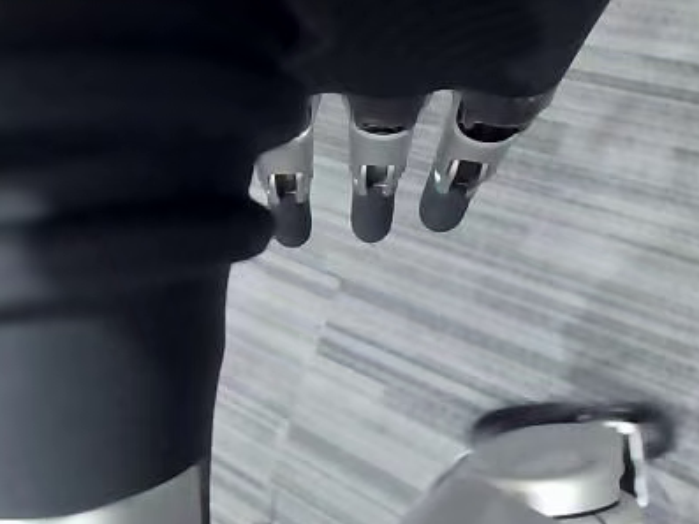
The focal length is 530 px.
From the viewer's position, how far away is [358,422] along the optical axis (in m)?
0.60

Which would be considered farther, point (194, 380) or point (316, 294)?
point (316, 294)

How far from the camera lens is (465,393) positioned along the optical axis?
0.56 m

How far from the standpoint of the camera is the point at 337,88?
0.10 meters

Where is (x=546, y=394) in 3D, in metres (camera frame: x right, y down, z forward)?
(0.199, 0.135, 0.537)

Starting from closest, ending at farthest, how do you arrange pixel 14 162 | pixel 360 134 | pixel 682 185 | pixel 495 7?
pixel 14 162 → pixel 495 7 → pixel 360 134 → pixel 682 185

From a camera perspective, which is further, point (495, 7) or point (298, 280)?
point (298, 280)

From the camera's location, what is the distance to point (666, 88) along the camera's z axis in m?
0.54

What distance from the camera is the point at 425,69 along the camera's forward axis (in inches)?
3.84

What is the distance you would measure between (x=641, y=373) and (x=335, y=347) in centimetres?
31.5

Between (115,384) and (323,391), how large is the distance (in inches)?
23.21

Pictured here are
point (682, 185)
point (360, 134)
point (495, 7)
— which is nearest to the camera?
point (495, 7)

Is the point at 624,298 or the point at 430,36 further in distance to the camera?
the point at 624,298

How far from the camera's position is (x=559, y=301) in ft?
1.79

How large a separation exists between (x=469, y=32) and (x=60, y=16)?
61 mm

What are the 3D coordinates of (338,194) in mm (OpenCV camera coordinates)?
(-13, -79, 651)

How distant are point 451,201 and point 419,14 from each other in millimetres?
105

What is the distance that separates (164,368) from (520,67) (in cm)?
8.3

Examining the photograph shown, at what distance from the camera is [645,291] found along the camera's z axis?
524 mm

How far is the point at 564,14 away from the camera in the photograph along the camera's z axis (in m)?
0.09

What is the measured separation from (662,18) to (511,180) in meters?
0.19

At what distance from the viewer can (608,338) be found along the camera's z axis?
528 millimetres

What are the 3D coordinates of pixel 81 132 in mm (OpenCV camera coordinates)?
(-24, -12, 49)
